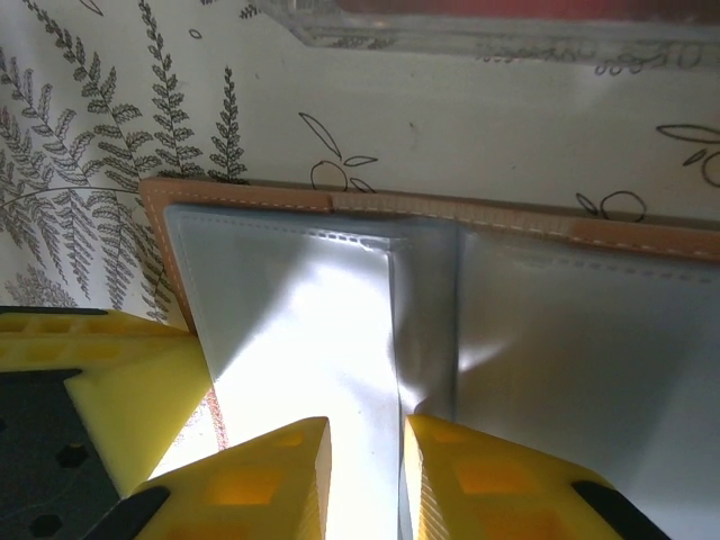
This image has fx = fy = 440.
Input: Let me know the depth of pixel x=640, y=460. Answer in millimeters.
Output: Maybe 76 millimeters.
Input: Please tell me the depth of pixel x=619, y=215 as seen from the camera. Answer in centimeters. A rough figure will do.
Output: Depth: 7 centimeters.
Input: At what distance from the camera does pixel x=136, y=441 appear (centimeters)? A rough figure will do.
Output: Somewhere near 11 centimeters.
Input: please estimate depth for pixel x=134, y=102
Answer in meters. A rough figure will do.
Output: The depth is 0.11 meters.
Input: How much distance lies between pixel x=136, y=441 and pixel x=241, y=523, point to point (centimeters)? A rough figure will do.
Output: approx 6 centimeters
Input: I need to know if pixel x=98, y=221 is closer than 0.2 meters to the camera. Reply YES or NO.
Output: YES.
